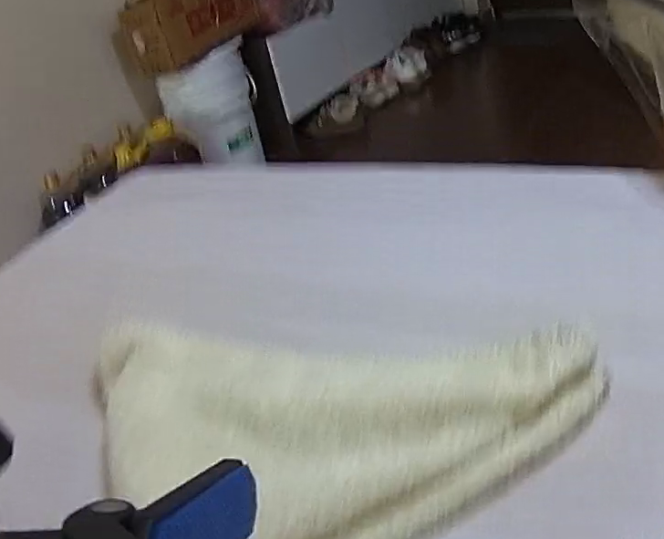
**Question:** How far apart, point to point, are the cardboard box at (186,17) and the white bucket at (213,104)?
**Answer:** 29.1 cm

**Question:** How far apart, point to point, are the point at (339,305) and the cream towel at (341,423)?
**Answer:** 10.9 cm

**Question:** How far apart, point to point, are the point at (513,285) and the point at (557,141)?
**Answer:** 178.8 cm

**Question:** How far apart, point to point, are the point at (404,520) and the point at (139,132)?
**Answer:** 204.2 cm

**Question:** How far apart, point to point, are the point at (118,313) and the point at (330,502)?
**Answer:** 24.4 cm

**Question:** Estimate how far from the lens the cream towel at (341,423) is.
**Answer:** 25.0 cm

